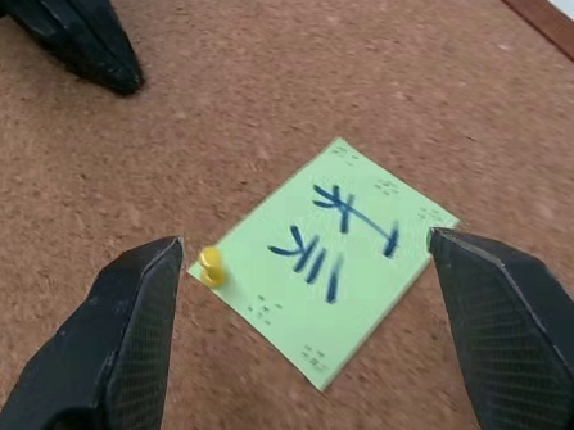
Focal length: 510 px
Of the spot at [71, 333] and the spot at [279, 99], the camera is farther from the spot at [279, 99].
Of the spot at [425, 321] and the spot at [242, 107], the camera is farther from the spot at [242, 107].
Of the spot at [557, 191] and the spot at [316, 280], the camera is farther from the spot at [557, 191].
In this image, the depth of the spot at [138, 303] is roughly 0.074 metres.
